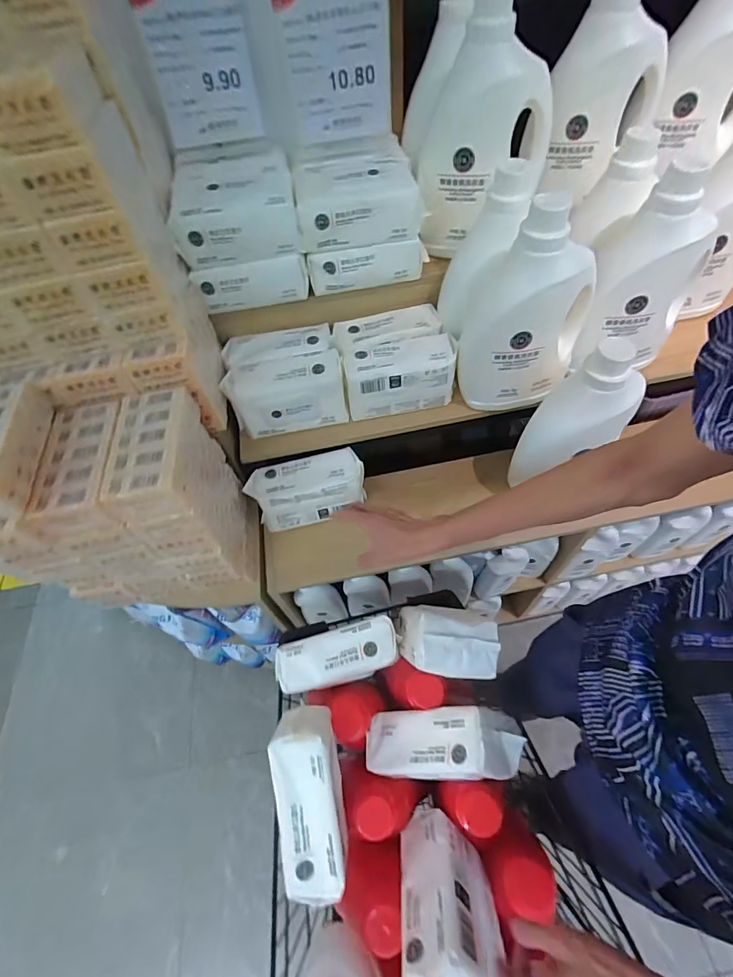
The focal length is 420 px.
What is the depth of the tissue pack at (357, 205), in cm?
66.0
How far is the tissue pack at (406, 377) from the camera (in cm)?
73.1
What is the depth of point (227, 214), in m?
0.616
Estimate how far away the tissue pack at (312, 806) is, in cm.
54.3
